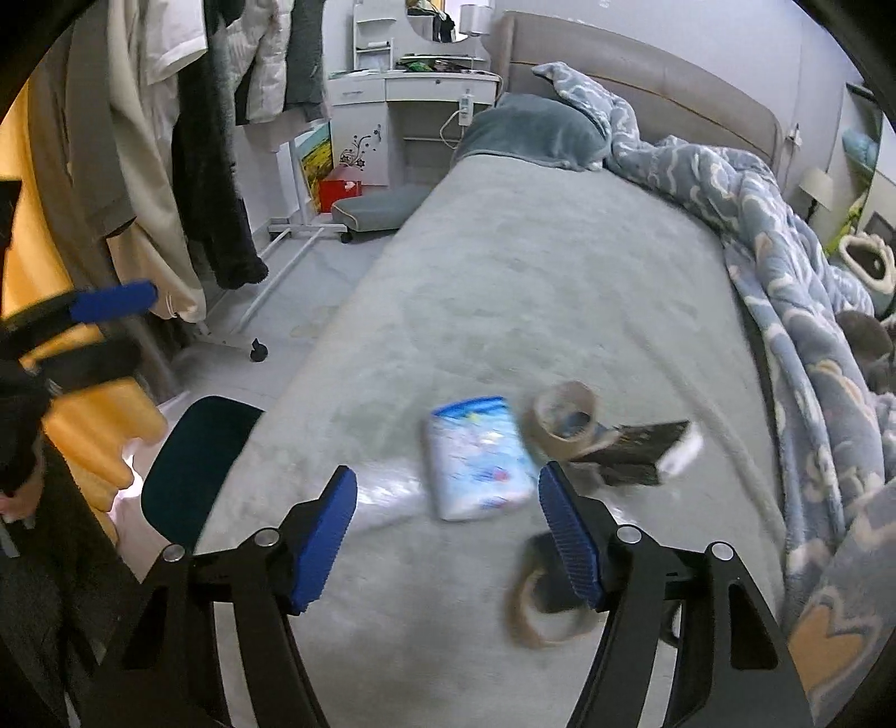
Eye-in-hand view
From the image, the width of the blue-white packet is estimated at 6 cm.
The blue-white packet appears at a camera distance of 19 cm.
